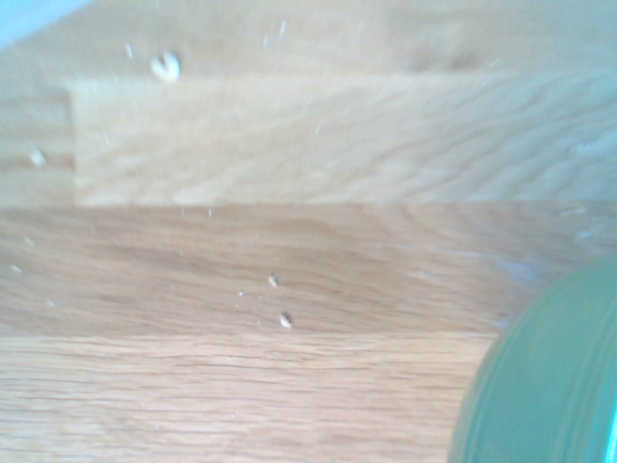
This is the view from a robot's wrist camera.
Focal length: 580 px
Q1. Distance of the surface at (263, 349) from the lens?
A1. Approx. 22.2 cm.

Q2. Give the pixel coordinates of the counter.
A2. (270, 242)

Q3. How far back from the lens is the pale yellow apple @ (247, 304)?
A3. I can't find the pale yellow apple in this picture.

